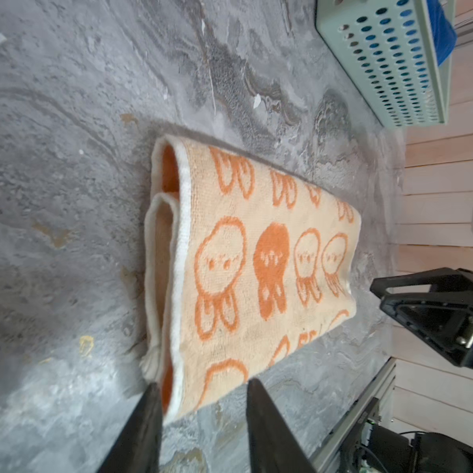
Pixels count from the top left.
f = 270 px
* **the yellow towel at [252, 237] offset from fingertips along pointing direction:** 9 centimeters
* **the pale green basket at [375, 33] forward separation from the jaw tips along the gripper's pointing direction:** 25 centimeters
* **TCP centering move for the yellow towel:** 3 centimeters to the right, 1 centimeter up
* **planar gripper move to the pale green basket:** 17 centimeters to the right, 14 centimeters up
